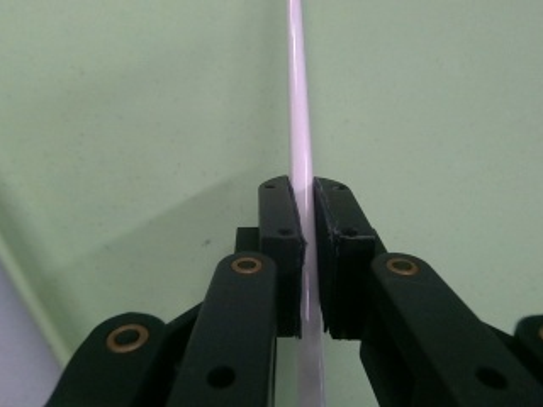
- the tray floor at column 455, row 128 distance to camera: 5.9 inches
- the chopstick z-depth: 5.2 inches
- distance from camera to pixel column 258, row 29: 5.6 inches
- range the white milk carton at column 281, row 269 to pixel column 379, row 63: no white milk carton in this image
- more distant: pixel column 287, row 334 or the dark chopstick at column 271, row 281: no dark chopstick in this image
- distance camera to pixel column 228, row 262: 2.9 inches
